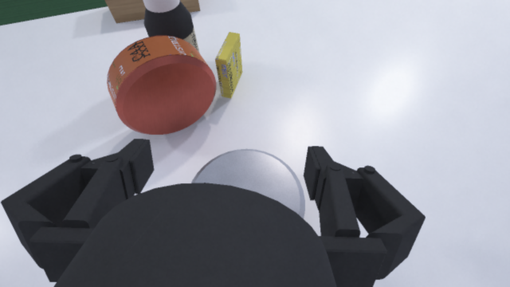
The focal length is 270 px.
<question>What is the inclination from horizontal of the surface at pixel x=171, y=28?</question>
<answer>65°.</answer>
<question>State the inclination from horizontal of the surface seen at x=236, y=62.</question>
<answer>90°.</answer>
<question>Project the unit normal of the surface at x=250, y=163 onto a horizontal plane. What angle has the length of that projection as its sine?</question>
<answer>0°.</answer>
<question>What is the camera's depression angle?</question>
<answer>58°.</answer>
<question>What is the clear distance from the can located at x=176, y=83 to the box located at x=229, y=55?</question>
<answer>8 mm.</answer>
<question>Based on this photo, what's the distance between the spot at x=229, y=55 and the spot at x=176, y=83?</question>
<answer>59 mm.</answer>
